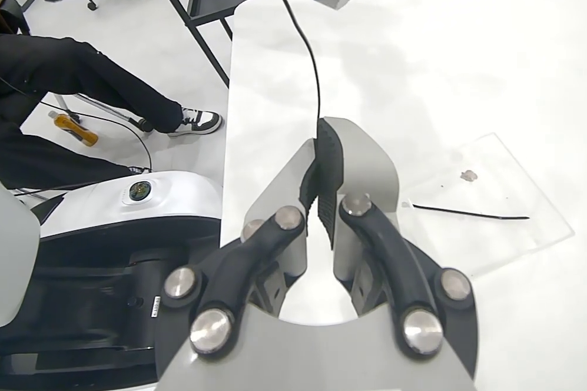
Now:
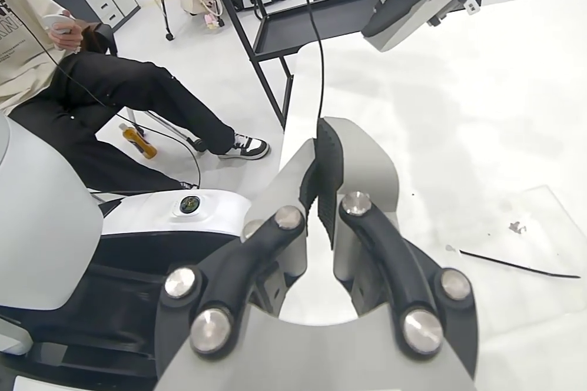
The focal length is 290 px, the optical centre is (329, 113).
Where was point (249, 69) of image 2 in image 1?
[187, 36]
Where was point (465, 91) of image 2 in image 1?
[414, 43]
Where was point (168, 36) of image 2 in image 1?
[91, 6]
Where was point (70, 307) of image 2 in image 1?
[29, 316]
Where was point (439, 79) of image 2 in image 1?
[387, 32]
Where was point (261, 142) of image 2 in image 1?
[213, 115]
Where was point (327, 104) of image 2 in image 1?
[271, 70]
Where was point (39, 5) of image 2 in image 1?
out of view
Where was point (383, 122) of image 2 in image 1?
[333, 83]
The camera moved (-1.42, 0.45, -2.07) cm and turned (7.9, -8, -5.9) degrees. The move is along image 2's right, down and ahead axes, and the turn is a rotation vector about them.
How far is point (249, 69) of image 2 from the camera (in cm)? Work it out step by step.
Same point in image 1: (187, 36)
Lens distortion: small
Without the rotation = (187, 36) rotated by (-7.9, 8, 5.9) degrees = (243, 69)
Shift in x = 243 - 249 = -6 px, too small to triangulate
Depth by eye ~ 134.3 cm
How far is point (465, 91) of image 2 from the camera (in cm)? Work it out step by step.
Same point in image 1: (414, 43)
Lens distortion: small
Without the rotation = (414, 43) rotated by (-7.9, 8, 5.9) degrees = (463, 93)
Shift in x = 463 - 465 = -2 px, too small to triangulate
Depth by eye ~ 36.7 cm
